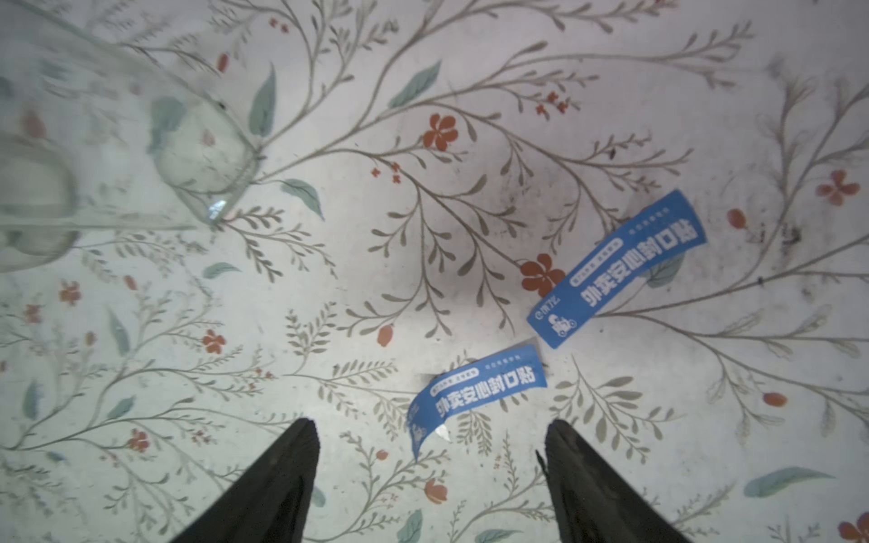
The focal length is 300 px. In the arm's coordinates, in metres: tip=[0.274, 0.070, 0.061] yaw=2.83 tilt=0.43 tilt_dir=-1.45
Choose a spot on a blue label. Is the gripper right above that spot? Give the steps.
Blue label: at (665, 231)
Where the gripper would land: (453, 367)
Error right in the image ≈ 0.084 m
Error up in the image ≈ 0.062 m
Image right, in the arm's axes = (cos(yaw), sin(yaw)) = (cos(2.83), sin(2.83)) = (-0.952, 0.307)
Image up, in the arm's axes = (-sin(yaw), cos(yaw)) = (-0.307, -0.952)
Move = error right × image right + error up × image up = 0.084 × (-0.952, 0.307) + 0.062 × (-0.307, -0.952) = (-0.099, -0.033) m
New position = tip + move = (0.274, 0.070) + (-0.099, -0.033) = (0.175, 0.037) m
Distance to move = √((-0.099)² + (-0.033)²) = 0.104 m
Lined up (within 0.02 m)? 0.104 ≥ 0.02, so no
